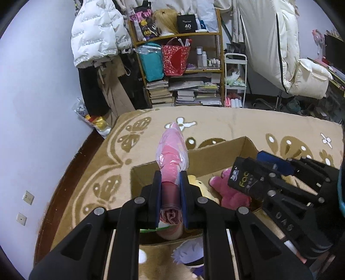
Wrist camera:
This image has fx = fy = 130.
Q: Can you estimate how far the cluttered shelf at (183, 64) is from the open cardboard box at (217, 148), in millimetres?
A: 877 mm.
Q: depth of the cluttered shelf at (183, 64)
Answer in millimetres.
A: 894 mm.
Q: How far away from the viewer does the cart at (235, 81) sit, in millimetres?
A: 943 mm.
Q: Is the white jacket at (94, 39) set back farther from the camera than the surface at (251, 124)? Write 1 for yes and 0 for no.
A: 1
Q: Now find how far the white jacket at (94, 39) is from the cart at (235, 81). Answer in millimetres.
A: 1088 mm.
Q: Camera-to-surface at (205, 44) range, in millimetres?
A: 956 mm.
